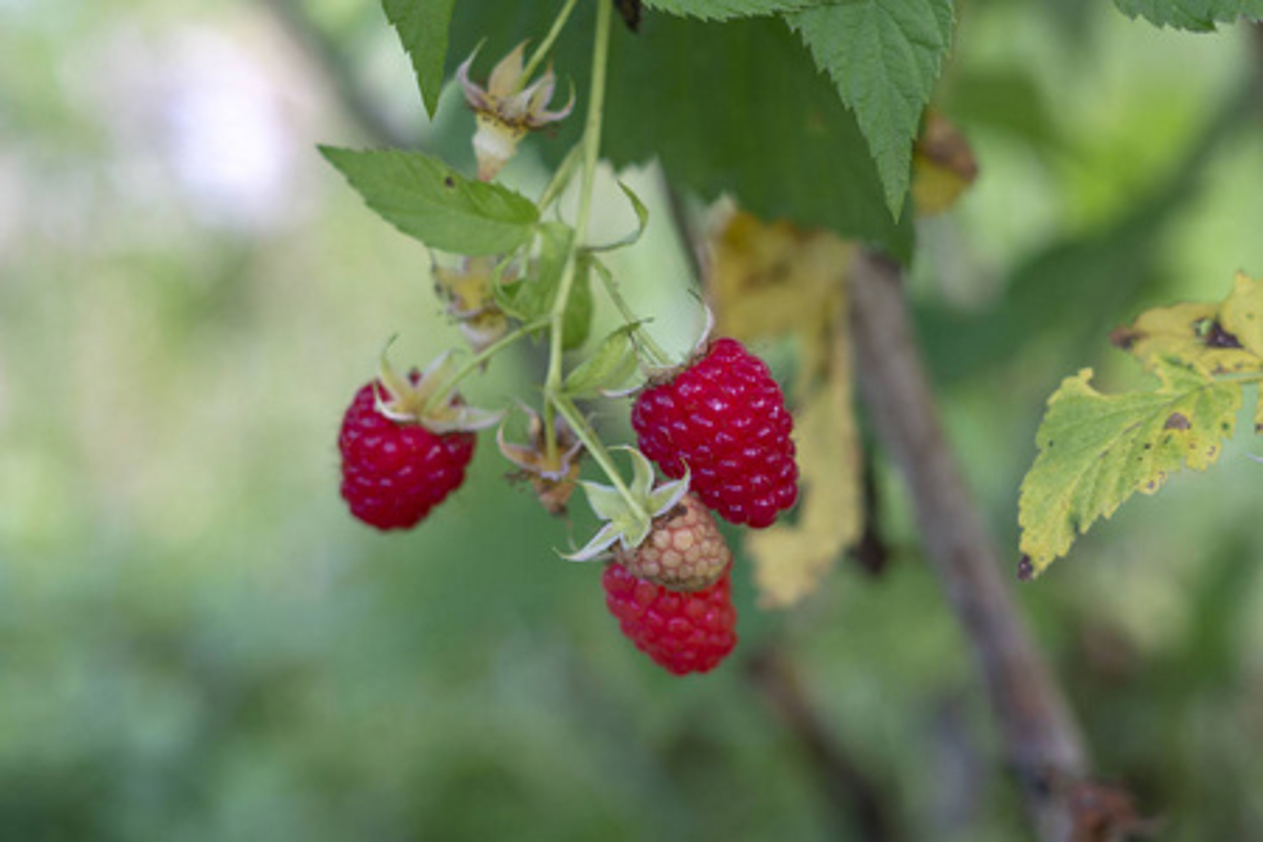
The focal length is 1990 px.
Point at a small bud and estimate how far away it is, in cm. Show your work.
Position in the image: (506, 110)
Endpoints: (481, 178), (523, 43)
Span in the image = sqrt((523 - 481)^2 + (178 - 43)^2) = 141 px
True span ≈ 1.6 cm
Distance = focal length * true span / span in the image = 1990 * 1.6 / 141 = 22.6 cm
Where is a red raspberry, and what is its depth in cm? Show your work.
Position in the image: (722, 433)
Endpoints: (683, 371), (776, 517)
Span in the image = sqrt((776 - 683)^2 + (517 - 371)^2) = 173 px
True span ≈ 1.9 cm
Distance = focal length * true span / span in the image = 1990 * 1.9 / 173 = 21.9 cm
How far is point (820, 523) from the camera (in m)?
0.317
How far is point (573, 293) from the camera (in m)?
0.226
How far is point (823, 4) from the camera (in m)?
0.200
